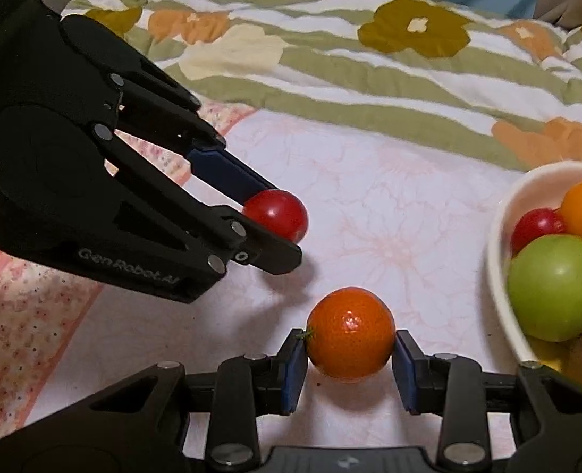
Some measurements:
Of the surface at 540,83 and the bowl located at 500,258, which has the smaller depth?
bowl located at 500,258
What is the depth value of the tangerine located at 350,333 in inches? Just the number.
5.2
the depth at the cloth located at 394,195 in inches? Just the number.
9.9
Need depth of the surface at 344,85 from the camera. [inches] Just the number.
27.0
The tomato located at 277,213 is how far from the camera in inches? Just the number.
7.1
